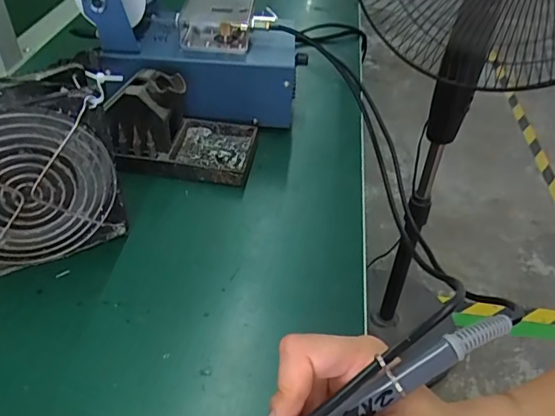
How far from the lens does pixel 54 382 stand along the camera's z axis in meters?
0.276

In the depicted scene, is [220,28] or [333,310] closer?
[333,310]

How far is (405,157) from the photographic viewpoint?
1882mm

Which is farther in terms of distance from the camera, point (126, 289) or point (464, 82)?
point (464, 82)

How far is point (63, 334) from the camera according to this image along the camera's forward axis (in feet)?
0.990

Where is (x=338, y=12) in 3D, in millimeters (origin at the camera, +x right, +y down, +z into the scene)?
(109, -349, 913)

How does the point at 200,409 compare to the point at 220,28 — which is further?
the point at 220,28

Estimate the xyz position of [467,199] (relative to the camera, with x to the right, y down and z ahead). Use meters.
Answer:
(0.658, -0.023, 1.728)

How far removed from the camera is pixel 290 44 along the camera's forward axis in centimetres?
49.2

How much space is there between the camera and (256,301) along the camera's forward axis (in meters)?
0.335

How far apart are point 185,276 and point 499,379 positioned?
42.17 inches

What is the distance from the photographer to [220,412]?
0.883 ft

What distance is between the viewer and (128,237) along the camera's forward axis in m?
0.371

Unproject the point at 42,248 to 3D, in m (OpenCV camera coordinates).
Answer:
(-0.167, 0.029, 0.339)

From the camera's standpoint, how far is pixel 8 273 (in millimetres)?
334

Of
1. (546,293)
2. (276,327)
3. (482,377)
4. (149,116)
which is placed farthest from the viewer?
(546,293)

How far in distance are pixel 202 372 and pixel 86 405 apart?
6.9cm

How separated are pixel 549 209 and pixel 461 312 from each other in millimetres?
613

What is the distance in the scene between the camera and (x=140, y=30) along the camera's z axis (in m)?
0.479

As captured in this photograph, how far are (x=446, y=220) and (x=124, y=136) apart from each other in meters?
1.281

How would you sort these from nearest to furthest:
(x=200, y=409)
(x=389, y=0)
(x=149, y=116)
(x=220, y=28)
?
(x=200, y=409)
(x=149, y=116)
(x=220, y=28)
(x=389, y=0)

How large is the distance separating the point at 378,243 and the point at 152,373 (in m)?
1.398

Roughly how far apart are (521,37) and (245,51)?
366 mm
